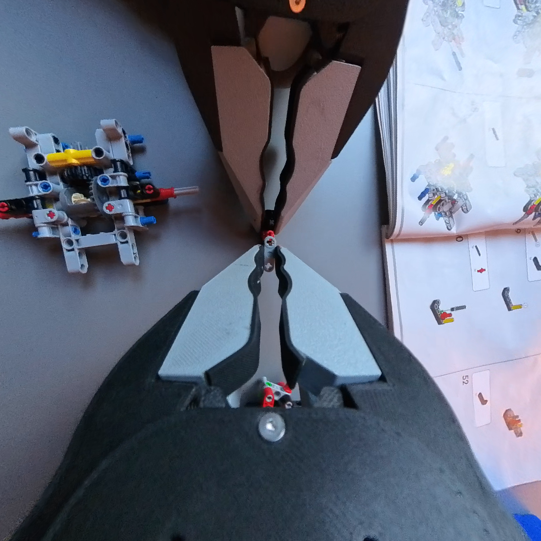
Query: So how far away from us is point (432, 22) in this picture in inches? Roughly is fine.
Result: 7 inches.
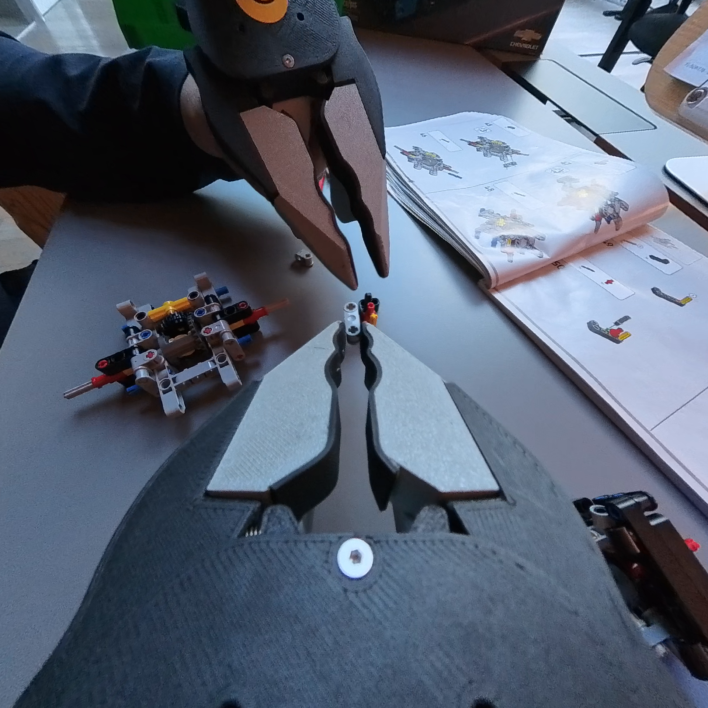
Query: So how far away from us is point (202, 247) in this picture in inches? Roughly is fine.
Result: 10 inches.
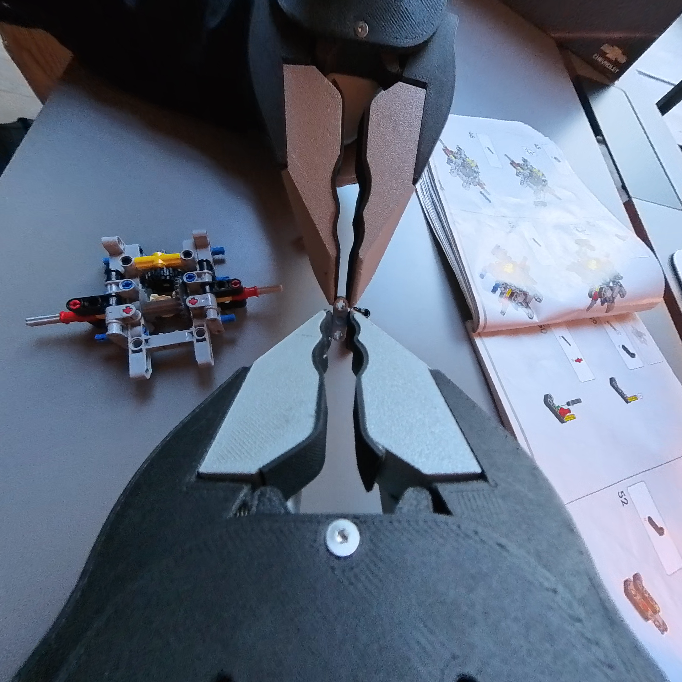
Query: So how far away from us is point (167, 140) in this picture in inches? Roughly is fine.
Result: 9 inches.
